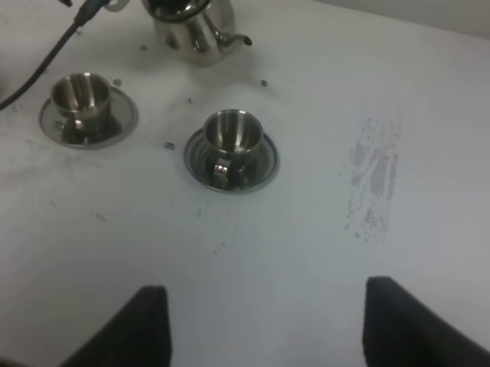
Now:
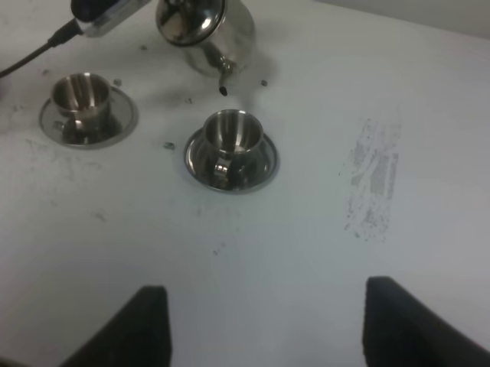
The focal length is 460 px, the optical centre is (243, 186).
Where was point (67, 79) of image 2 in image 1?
[67, 79]
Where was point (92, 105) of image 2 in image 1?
[92, 105]
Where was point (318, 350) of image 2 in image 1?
[318, 350]
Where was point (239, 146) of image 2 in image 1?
[239, 146]
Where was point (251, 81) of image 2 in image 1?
[251, 81]
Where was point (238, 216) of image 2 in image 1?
[238, 216]
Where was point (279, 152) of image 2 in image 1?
[279, 152]
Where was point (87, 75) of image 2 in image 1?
[87, 75]
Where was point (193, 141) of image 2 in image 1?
[193, 141]
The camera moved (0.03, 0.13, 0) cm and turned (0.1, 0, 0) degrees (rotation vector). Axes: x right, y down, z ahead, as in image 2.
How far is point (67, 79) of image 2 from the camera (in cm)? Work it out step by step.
Match in image 1: (67, 79)
Lens distortion: small
Corrected for the turn = (67, 79) rotated by (-0.1, 0, 0) degrees = (67, 80)
Parallax in y = 80 - 79 = 1 px, too small to triangulate
Depth by eye ~ 47.1 cm
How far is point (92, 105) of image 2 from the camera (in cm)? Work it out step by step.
Match in image 1: (92, 105)
Lens distortion: small
Corrected for the turn = (92, 105) rotated by (-0.1, 0, 0) degrees = (92, 106)
Parallax in y = 106 - 105 = 1 px, too small to triangulate
Depth by eye ~ 48.6 cm
